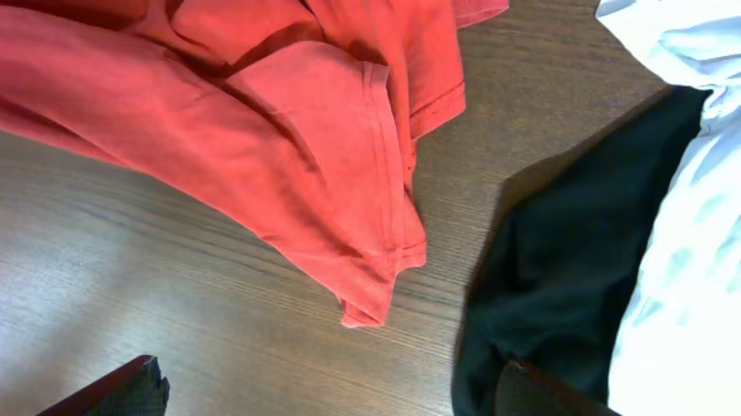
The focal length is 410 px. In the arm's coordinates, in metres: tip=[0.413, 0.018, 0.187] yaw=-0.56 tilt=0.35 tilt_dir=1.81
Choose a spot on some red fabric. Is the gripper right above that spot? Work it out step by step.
Red fabric: at (264, 101)
Spot straight below the gripper: (401, 233)
Offset right in the picture ≈ -0.087 m
Offset up in the picture ≈ 0.081 m
Picture right, in the arm's axes = (cos(yaw), sin(yaw)) = (cos(-0.56), sin(-0.56)) = (0.847, -0.531)
Picture up, in the arm's axes = (-sin(yaw), cos(yaw)) = (0.531, 0.847)
Move = offset right × picture right + offset up × picture up = -0.087 × (0.847, -0.531) + 0.081 × (0.531, 0.847) = (-0.031, 0.115) m
Goal = tip + move = (0.413, 0.018) + (-0.031, 0.115) = (0.382, 0.133) m
Length of the move = √((-0.031)² + 0.115²) = 0.119 m
Lined up (within 0.02 m)? 0.119 ≥ 0.02, so no
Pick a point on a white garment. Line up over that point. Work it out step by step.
White garment: at (674, 382)
Spot straight below the gripper: (401, 233)
Offset right in the picture ≈ 0.154 m
Offset up in the picture ≈ -0.073 m
Picture right, in the arm's axes = (cos(yaw), sin(yaw)) = (cos(-0.56), sin(-0.56)) = (0.847, -0.531)
Picture up, in the arm's axes = (-sin(yaw), cos(yaw)) = (0.531, 0.847)
Move = offset right × picture right + offset up × picture up = 0.154 × (0.847, -0.531) + (-0.073) × (0.531, 0.847) = (0.092, -0.144) m
Goal = tip + move = (0.413, 0.018) + (0.092, -0.144) = (0.505, -0.126) m
Length of the move = √(0.092² + (-0.144)²) = 0.171 m
Lined up to begin with (within 0.02 m)? 0.171 ≥ 0.02, so no
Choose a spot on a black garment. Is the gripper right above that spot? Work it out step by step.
Black garment: at (550, 297)
Spot straight below the gripper: (401, 233)
Offset right in the picture ≈ 0.090 m
Offset up in the picture ≈ -0.032 m
Picture right, in the arm's axes = (cos(yaw), sin(yaw)) = (cos(-0.56), sin(-0.56)) = (0.847, -0.531)
Picture up, in the arm's axes = (-sin(yaw), cos(yaw)) = (0.531, 0.847)
Move = offset right × picture right + offset up × picture up = 0.090 × (0.847, -0.531) + (-0.032) × (0.531, 0.847) = (0.059, -0.075) m
Goal = tip + move = (0.413, 0.018) + (0.059, -0.075) = (0.472, -0.057) m
Length of the move = √(0.059² + (-0.075)²) = 0.095 m
Lined up (within 0.02 m)? 0.095 ≥ 0.02, so no
